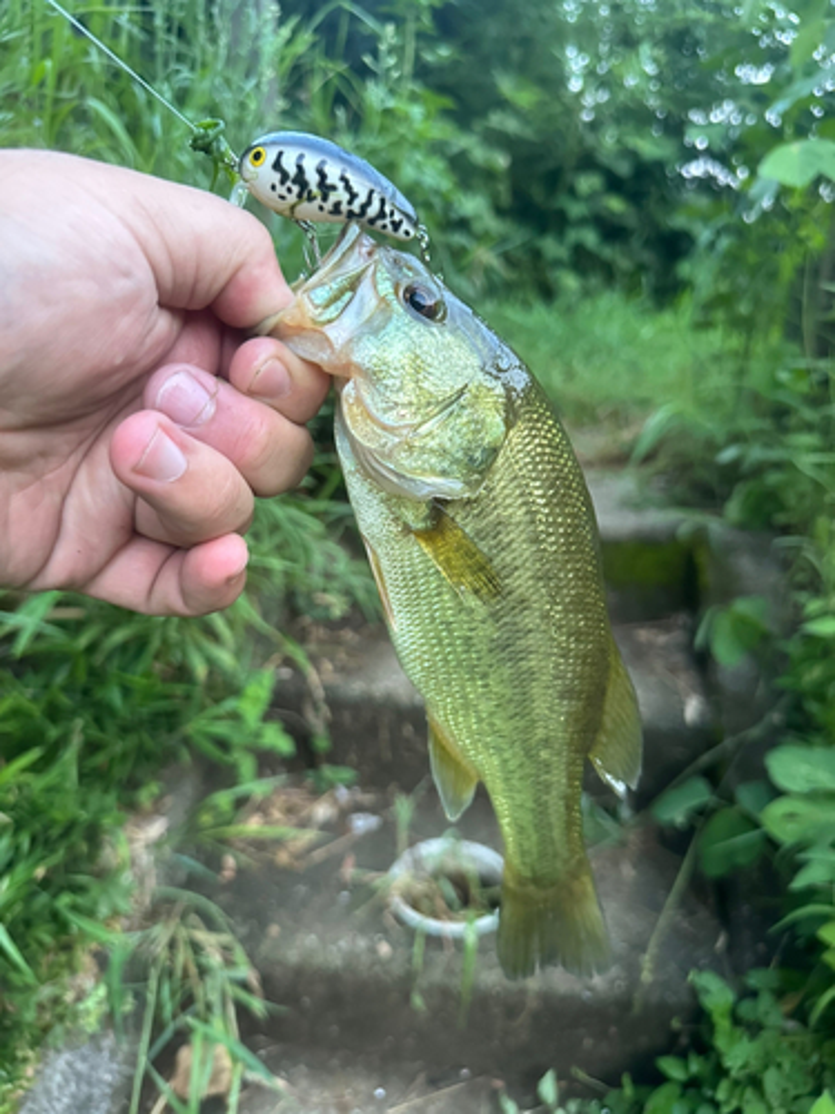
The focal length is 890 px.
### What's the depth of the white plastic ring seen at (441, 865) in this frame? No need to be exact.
About 63 centimetres

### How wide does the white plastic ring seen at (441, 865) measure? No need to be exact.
About 8 centimetres

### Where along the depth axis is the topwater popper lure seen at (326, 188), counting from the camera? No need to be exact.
About 31 centimetres

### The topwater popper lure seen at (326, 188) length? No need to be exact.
About 7 centimetres

